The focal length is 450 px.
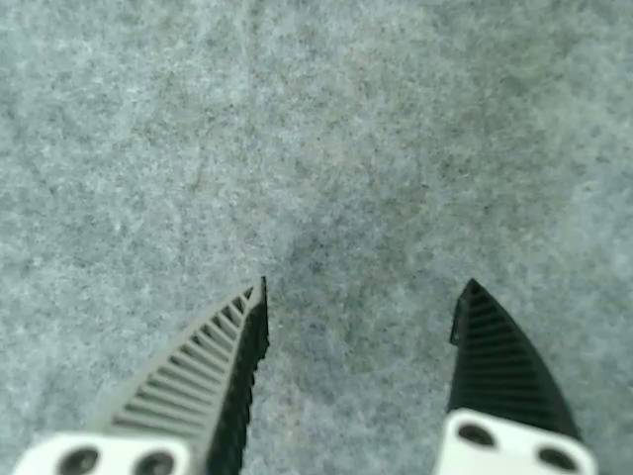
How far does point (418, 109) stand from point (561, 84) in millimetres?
38

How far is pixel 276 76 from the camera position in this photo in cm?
12.2

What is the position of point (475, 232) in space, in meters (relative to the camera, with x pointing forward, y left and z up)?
(0.125, -0.045, 0.002)

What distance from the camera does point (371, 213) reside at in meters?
0.13

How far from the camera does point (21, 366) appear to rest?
133 mm

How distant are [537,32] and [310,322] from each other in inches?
3.94

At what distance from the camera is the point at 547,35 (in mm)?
119

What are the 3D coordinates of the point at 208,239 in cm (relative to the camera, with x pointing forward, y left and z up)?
(12.8, 3.1, 0.0)

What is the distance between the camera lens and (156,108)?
124 millimetres

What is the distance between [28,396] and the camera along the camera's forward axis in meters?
0.13

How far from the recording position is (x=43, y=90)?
0.12 meters

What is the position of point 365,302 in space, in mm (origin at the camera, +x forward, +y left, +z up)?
(128, -14, -18)

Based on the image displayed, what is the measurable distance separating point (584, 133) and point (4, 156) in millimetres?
161

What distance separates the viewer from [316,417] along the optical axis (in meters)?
0.13

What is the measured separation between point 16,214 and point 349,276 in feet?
0.32

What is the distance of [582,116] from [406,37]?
5.2cm

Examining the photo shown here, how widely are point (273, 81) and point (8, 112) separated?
0.247 ft

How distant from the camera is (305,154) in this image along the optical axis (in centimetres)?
12.4
